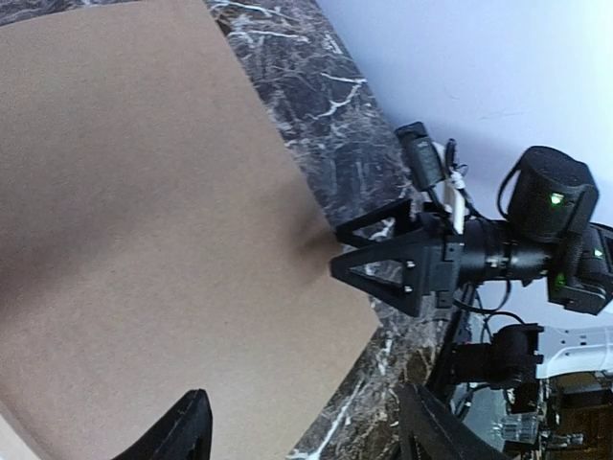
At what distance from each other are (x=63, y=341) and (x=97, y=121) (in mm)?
146

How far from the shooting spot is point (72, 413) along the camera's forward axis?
14.0cm

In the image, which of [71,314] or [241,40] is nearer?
[71,314]

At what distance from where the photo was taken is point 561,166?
196mm

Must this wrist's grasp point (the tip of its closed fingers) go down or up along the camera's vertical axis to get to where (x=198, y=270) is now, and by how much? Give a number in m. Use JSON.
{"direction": "up", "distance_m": 0.026}

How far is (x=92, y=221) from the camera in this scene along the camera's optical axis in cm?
17.9

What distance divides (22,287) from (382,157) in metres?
0.432

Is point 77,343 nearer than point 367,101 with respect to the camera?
Yes

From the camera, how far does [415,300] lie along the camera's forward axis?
0.236 m

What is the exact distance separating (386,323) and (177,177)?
0.277 m

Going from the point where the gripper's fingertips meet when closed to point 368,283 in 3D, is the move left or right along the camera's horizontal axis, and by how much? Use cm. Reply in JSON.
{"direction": "right", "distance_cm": 5.3}

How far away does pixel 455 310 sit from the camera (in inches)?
20.15

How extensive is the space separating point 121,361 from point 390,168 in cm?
40.7

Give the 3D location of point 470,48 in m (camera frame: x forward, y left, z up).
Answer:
(0.416, -0.273, 0.289)

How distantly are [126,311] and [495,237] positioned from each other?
288 millimetres

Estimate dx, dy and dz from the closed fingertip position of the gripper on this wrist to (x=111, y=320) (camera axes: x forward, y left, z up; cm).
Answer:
(8.1, 11.7, 0.0)

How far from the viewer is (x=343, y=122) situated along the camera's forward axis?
1.299 ft

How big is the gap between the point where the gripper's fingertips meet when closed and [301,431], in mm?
195

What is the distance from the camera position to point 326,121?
1.215 ft

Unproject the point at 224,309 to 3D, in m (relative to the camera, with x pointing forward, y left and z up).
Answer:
(0.230, 0.054, -0.056)

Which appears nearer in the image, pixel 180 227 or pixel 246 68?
pixel 180 227

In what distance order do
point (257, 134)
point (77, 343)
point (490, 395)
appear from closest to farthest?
point (77, 343), point (257, 134), point (490, 395)

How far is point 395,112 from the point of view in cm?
53.2

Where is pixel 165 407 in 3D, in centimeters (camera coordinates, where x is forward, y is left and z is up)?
(18.1, 8.7, -11.5)

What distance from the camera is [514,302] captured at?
0.560 metres

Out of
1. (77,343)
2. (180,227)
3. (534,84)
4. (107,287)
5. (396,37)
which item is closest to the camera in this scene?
(77,343)

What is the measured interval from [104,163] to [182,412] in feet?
0.586
